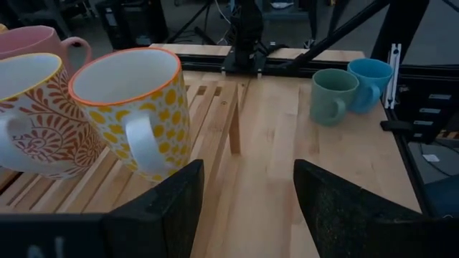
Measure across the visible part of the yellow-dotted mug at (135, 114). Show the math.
Real size: about 7.6 cm
Edge pixels: (103, 138), (183, 80)
Size in the image = sqrt((183 - 103)^2 + (138 - 80)^2) = 99 px
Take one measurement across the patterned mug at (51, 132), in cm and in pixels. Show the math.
Real size: about 12.0 cm
Edge pixels: (51, 54), (51, 178)
Size in the image = 178 - 54 = 124 px
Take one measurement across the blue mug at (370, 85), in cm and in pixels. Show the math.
Real size: about 11.3 cm
Edge pixels: (370, 59), (370, 109)
Size in the image = 109 - 59 = 50 px
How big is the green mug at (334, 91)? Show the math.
Real size: about 11.8 cm
Edge pixels: (331, 125), (337, 69)
Size in the image = sqrt((337 - 331)^2 + (125 - 69)^2) = 56 px
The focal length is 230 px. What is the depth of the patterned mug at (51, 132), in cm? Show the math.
Depth = focal length * real size / size in the image = 230 * 12.0 / 124 = 22.3 cm
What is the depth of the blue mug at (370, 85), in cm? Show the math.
Depth = focal length * real size / size in the image = 230 * 11.3 / 50 = 52.0 cm
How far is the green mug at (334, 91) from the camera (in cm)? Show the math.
Depth = focal length * real size / size in the image = 230 * 11.8 / 56 = 48.5 cm
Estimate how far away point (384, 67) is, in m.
0.498
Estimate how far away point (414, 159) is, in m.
0.442
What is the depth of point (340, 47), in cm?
243.5
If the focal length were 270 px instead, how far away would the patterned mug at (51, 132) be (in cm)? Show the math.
Depth = focal length * real size / size in the image = 270 * 12.0 / 124 = 26.1 cm
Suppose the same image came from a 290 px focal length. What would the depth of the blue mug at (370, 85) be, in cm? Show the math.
Depth = focal length * real size / size in the image = 290 * 11.3 / 50 = 65.5 cm
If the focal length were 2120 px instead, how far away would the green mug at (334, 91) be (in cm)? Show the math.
Depth = focal length * real size / size in the image = 2120 * 11.8 / 56 = 446.7 cm
